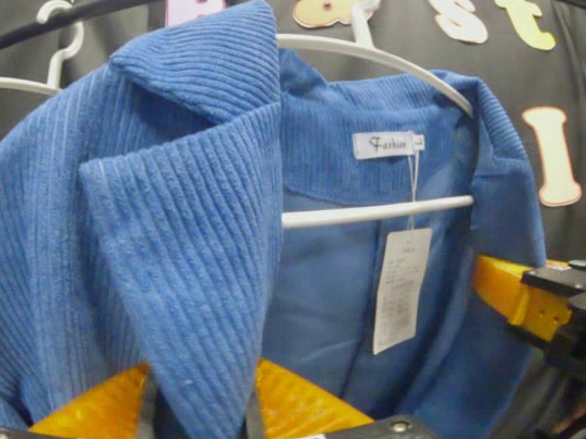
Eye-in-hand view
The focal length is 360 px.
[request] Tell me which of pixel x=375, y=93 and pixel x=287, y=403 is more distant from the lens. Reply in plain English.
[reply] Of the two, pixel x=375, y=93 and pixel x=287, y=403, the farther is pixel x=375, y=93.
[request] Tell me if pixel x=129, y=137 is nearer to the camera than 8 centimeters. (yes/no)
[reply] no
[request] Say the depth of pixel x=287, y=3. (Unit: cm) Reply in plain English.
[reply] Pixel x=287, y=3 has a depth from the camera of 95.2 centimeters.
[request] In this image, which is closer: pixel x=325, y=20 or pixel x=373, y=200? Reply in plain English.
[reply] Comparing pixel x=325, y=20 with pixel x=373, y=200, the nearer to the camera is pixel x=373, y=200.
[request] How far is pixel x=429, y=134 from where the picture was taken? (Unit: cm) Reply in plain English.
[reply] Pixel x=429, y=134 appears at a camera distance of 25.3 centimeters.
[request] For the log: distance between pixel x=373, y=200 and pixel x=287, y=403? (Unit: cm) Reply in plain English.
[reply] The Euclidean distance from pixel x=373, y=200 to pixel x=287, y=403 measures 17.5 centimeters.
